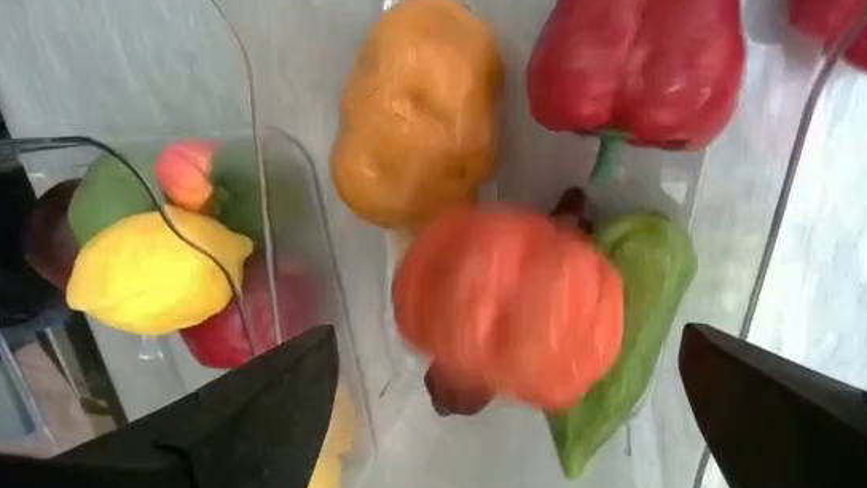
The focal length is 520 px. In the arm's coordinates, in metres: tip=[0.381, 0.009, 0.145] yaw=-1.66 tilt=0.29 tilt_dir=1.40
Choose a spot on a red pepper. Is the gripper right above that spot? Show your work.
Red pepper: at (635, 51)
Spot straight below the gripper: (548, 260)
Error right in the image ~ 0.021 m
Error up in the image ~ 0.062 m
Image right, in the arm's axes = (cos(yaw), sin(yaw)) = (cos(-1.66), sin(-1.66)) = (-0.089, -0.996)
Image up, in the arm's axes = (-sin(yaw), cos(yaw)) = (0.996, -0.089)
Move = error right * image right + error up * image up = 0.021 * (-0.089, -0.996) + 0.062 * (0.996, -0.089) = (0.060, -0.026) m
New position = tip + move = (0.381, 0.009) + (0.060, -0.026) = (0.441, -0.017) m
Distance to move = sqrt(0.060**2 + (-0.026)**2) = 0.065 m
Lined up (within 0.02 m)? 0.065 >= 0.02, so no
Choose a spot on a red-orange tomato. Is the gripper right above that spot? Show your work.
Red-orange tomato: at (506, 303)
Spot straight below the gripper: (548, 260)
Error right in the image ~ -0.012 m
Error up in the image ~ -0.013 m
Image right, in the arm's axes = (cos(yaw), sin(yaw)) = (cos(-1.66), sin(-1.66)) = (-0.089, -0.996)
Image up, in the arm's axes = (-sin(yaw), cos(yaw)) = (0.996, -0.089)
Move = error right * image right + error up * image up = -0.012 * (-0.089, -0.996) + (-0.013) * (0.996, -0.089) = (-0.012, 0.013) m
New position = tip + move = (0.381, 0.009) + (-0.012, 0.013) = (0.369, 0.022) m
Distance to move = sqrt((-0.012)**2 + 0.013**2) = 0.018 m
Lined up (within 0.02 m)? 0.018 < 0.02, so yes
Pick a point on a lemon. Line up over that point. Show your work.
Lemon: at (153, 267)
Spot straight below the gripper: (548, 260)
Error right in the image ~ -0.146 m
Error up in the image ~ -0.013 m
Image right, in the arm's axes = (cos(yaw), sin(yaw)) = (cos(-1.66), sin(-1.66)) = (-0.089, -0.996)
Image up, in the arm's axes = (-sin(yaw), cos(yaw)) = (0.996, -0.089)
Move = error right * image right + error up * image up = -0.146 * (-0.089, -0.996) + (-0.013) * (0.996, -0.089) = (0.000, 0.147) m
New position = tip + move = (0.381, 0.009) + (0.000, 0.147) = (0.381, 0.156) m
Distance to move = sqrt(0.000**2 + 0.147**2) = 0.147 m
Lined up before moving (within 0.02 m)? 0.147 >= 0.02, so no
